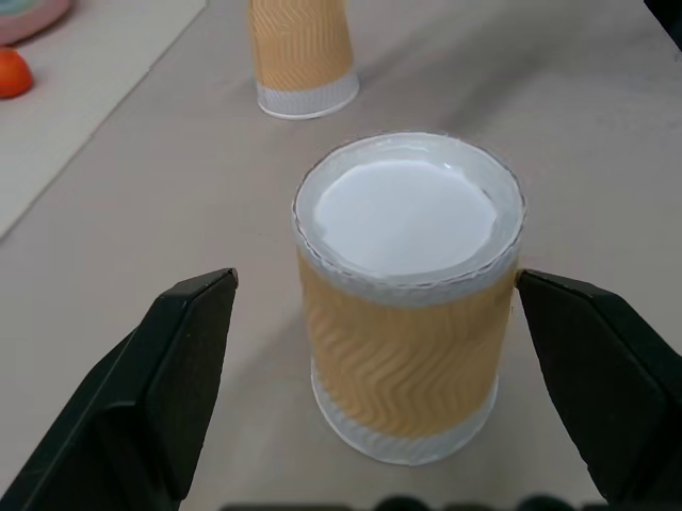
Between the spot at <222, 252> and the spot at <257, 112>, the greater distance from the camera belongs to the spot at <257, 112>.
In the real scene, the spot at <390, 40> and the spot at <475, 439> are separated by 323 mm, point to point.
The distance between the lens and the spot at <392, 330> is 97 mm.
